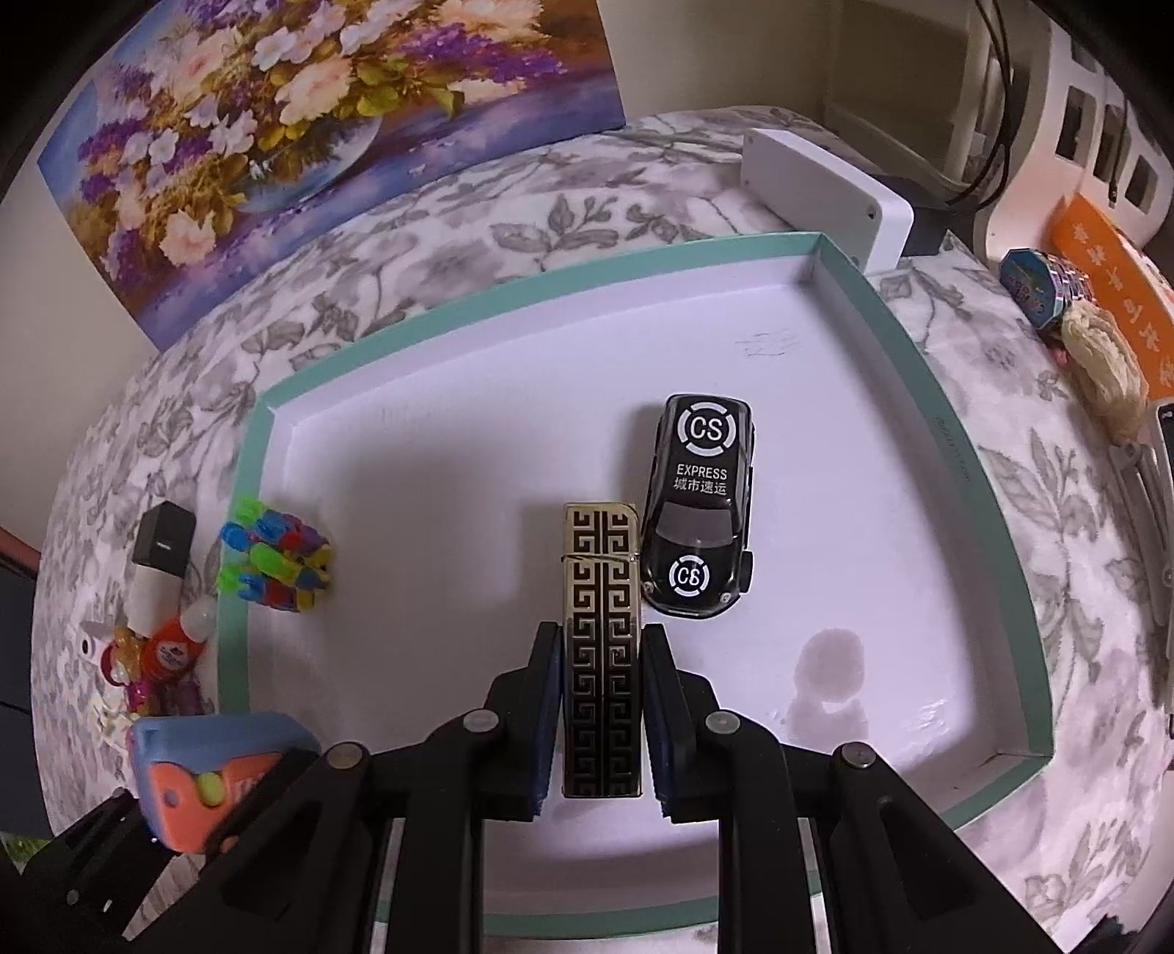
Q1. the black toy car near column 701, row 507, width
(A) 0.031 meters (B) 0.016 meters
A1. (A) 0.031 meters

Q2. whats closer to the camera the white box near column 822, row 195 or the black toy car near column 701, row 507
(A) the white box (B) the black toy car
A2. (B) the black toy car

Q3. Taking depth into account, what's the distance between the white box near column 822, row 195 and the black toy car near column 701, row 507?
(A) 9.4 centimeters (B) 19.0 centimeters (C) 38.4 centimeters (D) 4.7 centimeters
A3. (B) 19.0 centimeters

